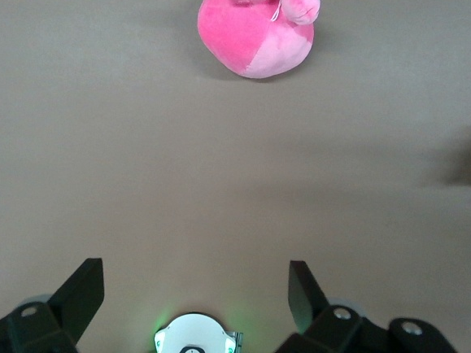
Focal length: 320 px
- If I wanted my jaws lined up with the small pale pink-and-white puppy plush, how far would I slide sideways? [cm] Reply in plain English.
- It's 6.5 centimeters right.
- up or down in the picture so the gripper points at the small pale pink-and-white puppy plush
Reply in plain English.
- Up, toward the small pale pink-and-white puppy plush.
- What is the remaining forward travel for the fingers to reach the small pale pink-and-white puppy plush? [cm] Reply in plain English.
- Estimated 28.4 centimeters.
